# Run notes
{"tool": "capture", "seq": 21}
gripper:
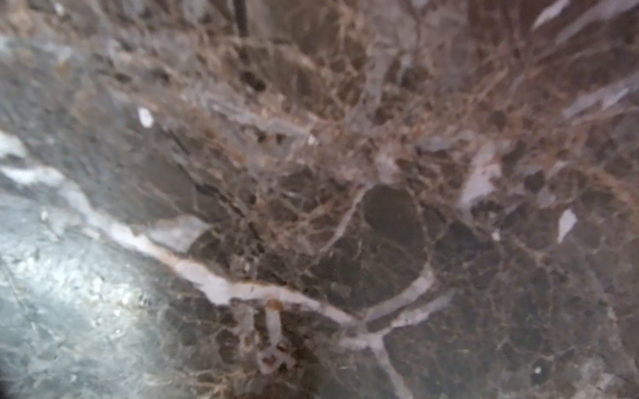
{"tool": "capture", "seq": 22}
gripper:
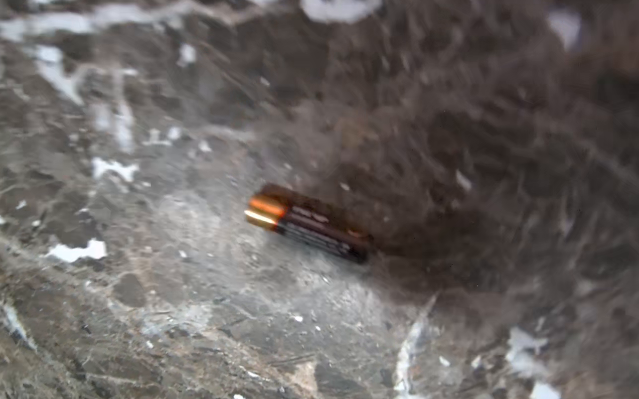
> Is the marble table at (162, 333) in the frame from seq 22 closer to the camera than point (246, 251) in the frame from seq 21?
Nope.
